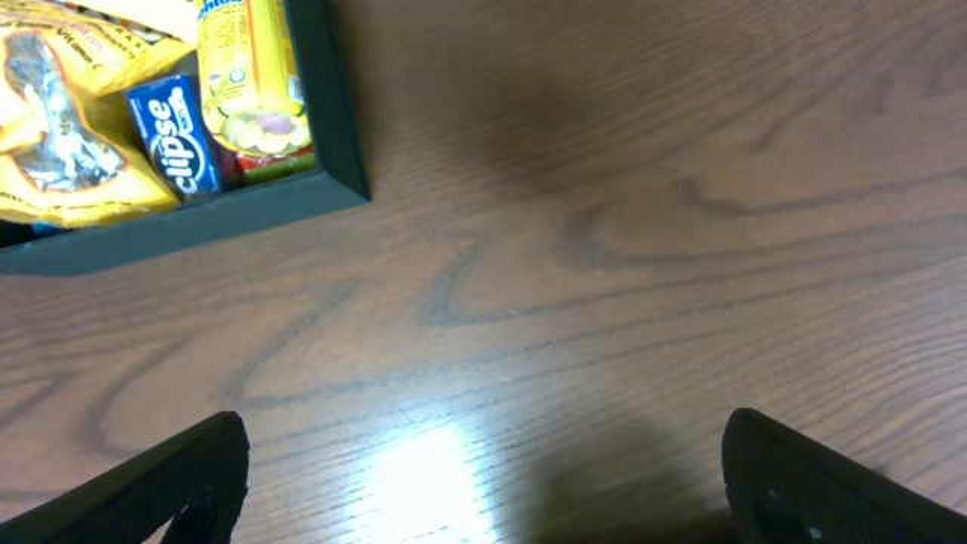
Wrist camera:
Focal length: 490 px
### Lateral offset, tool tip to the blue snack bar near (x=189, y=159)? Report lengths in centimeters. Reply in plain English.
To be in line with the blue snack bar near (x=189, y=159), the fingertips should slide 15.8 cm left.

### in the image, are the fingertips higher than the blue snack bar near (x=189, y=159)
No.

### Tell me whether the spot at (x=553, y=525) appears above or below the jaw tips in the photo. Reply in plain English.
In the photo, the spot at (x=553, y=525) is below the jaw tips.

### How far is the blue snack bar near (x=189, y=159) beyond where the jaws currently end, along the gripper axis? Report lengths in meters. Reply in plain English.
Along the gripper's pointing direction, the blue snack bar near (x=189, y=159) lies ahead of the fingertips by 0.192 m.

